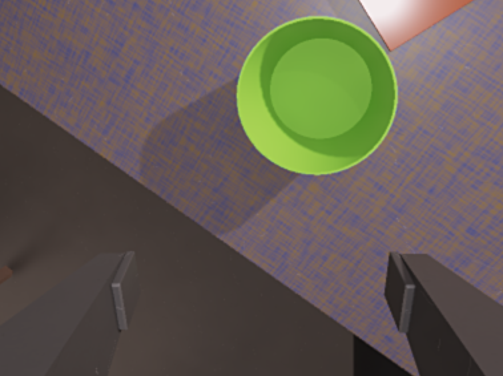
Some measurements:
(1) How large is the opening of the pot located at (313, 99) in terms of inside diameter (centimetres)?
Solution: ~12.9 cm.
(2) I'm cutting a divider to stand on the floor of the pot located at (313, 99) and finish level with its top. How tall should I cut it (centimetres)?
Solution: ~6.8 cm.
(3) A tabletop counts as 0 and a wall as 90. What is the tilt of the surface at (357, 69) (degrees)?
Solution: ~0°.
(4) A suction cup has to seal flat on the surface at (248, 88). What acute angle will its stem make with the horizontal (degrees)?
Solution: ~13°.
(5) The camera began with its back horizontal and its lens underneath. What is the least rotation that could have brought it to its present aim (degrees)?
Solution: ~23°.
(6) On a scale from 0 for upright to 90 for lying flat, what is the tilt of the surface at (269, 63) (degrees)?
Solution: ~13°.
